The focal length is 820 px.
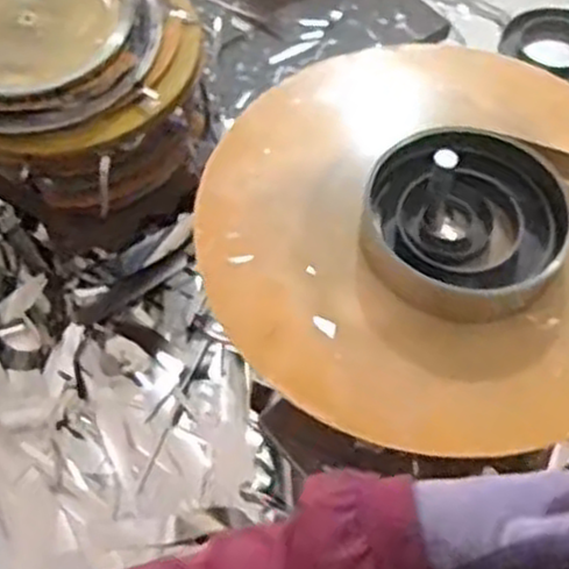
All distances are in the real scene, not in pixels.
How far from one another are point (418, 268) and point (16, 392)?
99.3 cm

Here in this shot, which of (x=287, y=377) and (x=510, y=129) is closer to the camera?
(x=287, y=377)

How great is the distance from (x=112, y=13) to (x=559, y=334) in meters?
0.91

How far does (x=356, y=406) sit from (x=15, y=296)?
1061 mm

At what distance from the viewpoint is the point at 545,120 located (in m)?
0.75

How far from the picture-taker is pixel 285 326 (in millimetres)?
657

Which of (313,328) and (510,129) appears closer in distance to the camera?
(313,328)

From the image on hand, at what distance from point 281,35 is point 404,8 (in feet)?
0.84

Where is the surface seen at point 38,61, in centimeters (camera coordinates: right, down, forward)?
(-37.9, -34.5, 122.3)

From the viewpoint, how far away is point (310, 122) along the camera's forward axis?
73.4cm

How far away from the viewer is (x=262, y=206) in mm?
686

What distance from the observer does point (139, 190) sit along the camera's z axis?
1417 mm

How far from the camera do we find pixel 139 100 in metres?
1.23

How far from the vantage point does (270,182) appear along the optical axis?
2.281 feet

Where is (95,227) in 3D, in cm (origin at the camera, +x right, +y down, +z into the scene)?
(-36.1, -11.1, 155.2)

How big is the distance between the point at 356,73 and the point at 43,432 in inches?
37.51

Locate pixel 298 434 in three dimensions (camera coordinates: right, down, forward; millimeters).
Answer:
(10, 116, 660)

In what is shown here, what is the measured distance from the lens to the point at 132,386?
145.8 centimetres

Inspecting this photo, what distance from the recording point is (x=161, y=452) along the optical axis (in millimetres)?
1401

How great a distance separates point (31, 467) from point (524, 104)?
1035 mm
